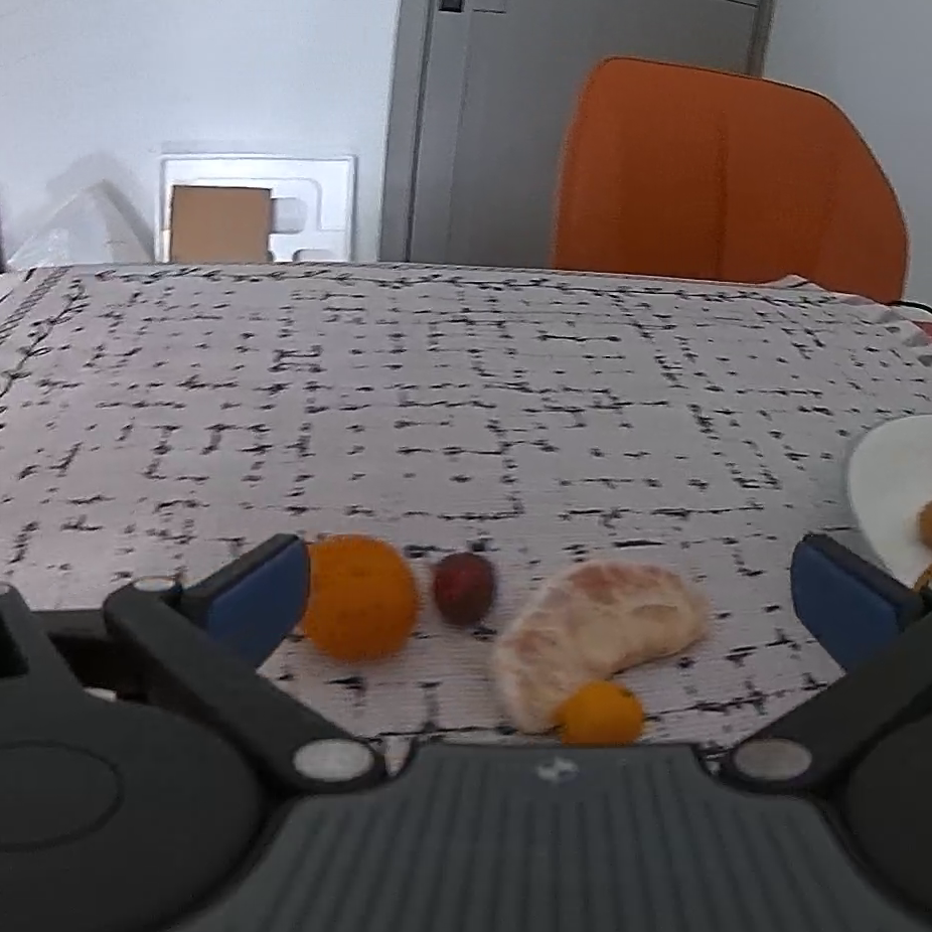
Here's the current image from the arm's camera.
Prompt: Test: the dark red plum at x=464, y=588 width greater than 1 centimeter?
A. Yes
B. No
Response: A

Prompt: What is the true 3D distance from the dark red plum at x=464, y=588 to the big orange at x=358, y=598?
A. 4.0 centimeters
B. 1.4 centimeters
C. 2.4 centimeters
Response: A

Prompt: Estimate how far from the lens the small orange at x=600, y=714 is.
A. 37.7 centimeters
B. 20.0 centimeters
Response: B

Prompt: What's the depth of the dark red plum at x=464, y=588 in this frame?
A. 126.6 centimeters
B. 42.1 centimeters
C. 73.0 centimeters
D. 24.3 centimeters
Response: D

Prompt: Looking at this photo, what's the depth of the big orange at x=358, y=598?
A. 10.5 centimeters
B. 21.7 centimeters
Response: B

